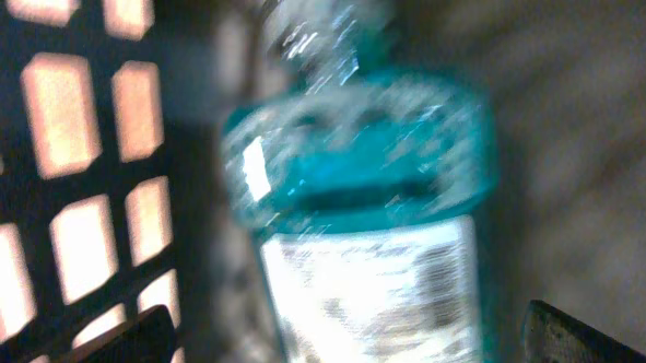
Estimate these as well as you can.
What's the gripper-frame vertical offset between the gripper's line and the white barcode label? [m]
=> up by 0.003 meters
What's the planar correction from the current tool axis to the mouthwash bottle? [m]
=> right by 0.004 meters, up by 0.016 meters
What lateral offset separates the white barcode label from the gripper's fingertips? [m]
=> right by 0.008 meters
